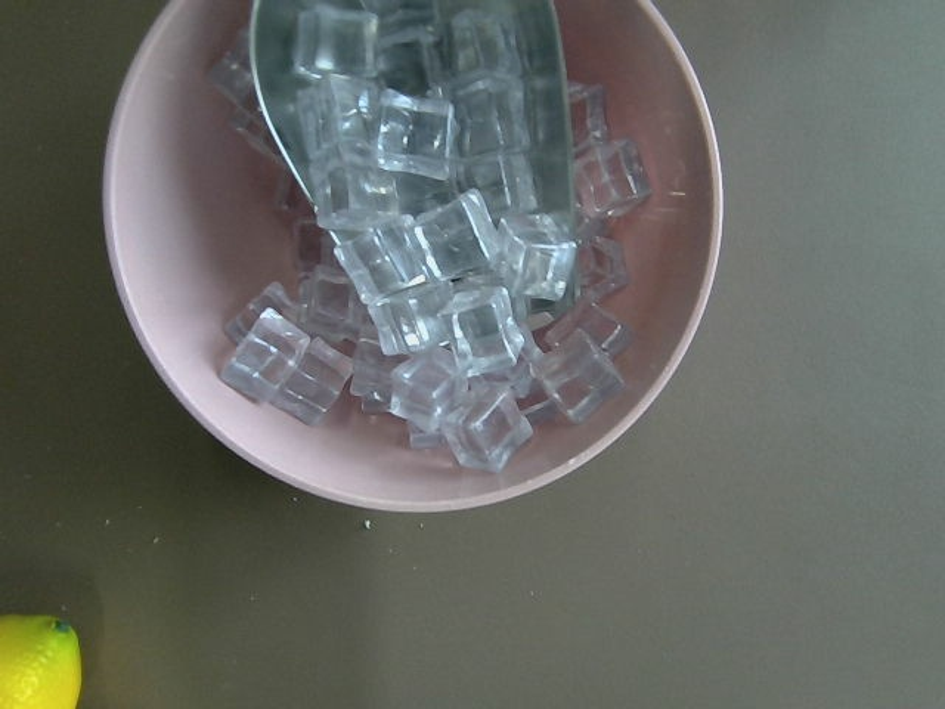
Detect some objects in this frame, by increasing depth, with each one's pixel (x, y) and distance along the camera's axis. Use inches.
1. clear ice cube: [330, 39], 8.9 in
2. clear ice cube: [458, 238], 8.9 in
3. clear ice cube: [415, 135], 8.9 in
4. clear ice cube: [480, 40], 9.0 in
5. clear ice cube: [538, 260], 9.1 in
6. clear ice cube: [386, 259], 9.1 in
7. clear ice cube: [489, 110], 9.1 in
8. clear ice cube: [485, 336], 9.1 in
9. clear ice cube: [505, 182], 9.2 in
10. clear ice cube: [409, 319], 9.2 in
11. clear ice cube: [427, 386], 9.3 in
12. clear ice cube: [488, 427], 9.5 in
13. clear ice cube: [578, 375], 9.7 in
14. clear ice cube: [260, 364], 9.8 in
15. pink bowl: [194, 231], 10.1 in
16. clear ice cube: [609, 333], 10.1 in
17. clear ice cube: [321, 372], 10.1 in
18. clear ice cube: [610, 180], 10.3 in
19. clear ice cube: [273, 297], 10.6 in
20. yellow lemon: [40, 663], 11.0 in

